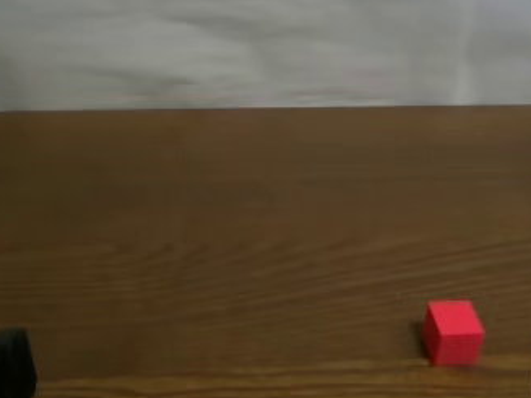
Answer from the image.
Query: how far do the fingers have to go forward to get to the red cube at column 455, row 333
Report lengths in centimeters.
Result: 16.3
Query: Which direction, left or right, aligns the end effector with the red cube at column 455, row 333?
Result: right
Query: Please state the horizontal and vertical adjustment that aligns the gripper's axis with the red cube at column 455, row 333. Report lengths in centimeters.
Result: right 9.1 and down 14.4
